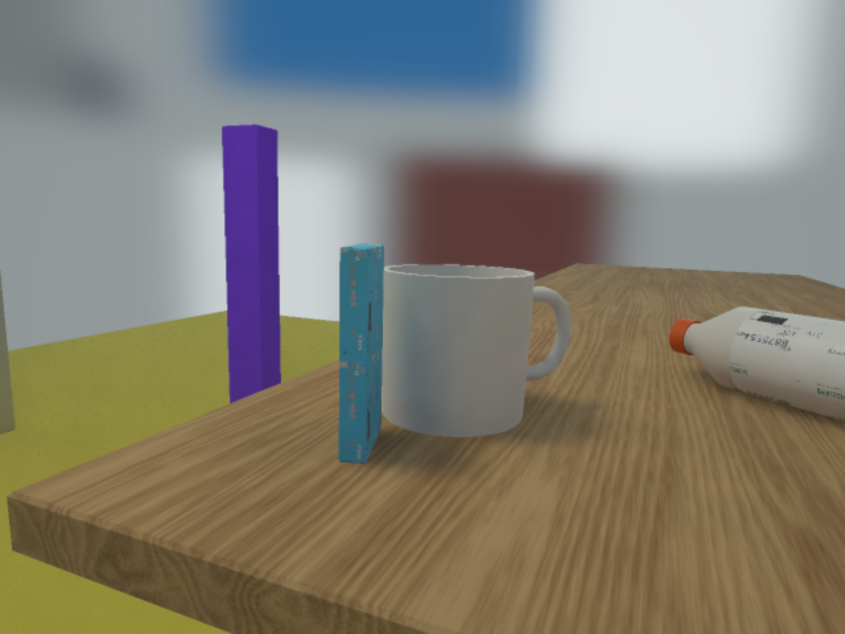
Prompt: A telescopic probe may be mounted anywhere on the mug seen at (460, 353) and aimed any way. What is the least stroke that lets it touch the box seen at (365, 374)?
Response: roughly 0.9 cm

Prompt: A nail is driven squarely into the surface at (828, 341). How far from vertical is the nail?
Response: roughly 47 degrees

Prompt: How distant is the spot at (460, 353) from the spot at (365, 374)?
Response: roughly 6.3 cm

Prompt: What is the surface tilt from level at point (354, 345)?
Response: roughly 90 degrees

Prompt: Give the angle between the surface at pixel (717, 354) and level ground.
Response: roughly 87 degrees

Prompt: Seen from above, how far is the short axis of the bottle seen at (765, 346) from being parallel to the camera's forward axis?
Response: roughly 62 degrees

